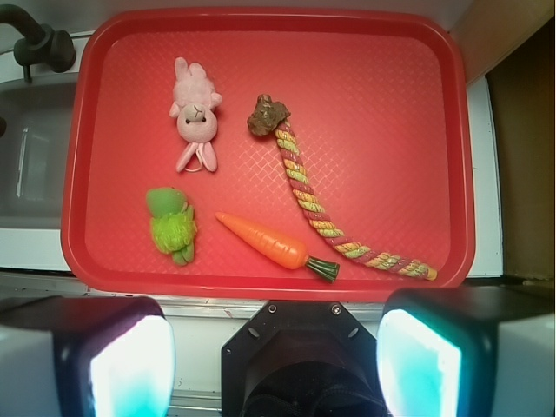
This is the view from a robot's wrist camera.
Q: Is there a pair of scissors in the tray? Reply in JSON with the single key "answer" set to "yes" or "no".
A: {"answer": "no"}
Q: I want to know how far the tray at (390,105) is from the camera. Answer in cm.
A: About 31.5cm.
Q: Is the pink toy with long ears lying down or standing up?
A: The pink toy is lying down.
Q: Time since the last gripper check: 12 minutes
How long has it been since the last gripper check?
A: It has been 12 minutes since the last gripper check.
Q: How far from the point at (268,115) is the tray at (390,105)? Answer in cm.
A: About 14.3cm.
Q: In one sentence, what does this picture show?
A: A red tray beside a sink holds a pink toy rabbit, a fuzzy green toy, a carrot and a colourful twisted rope with a brown lump at one end, with parts of a gripper along the bottom edge.
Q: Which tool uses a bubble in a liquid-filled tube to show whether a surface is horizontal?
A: A spirit level does this.
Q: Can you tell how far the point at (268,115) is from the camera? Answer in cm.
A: About 28.4cm.
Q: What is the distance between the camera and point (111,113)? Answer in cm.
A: About 33.2cm.
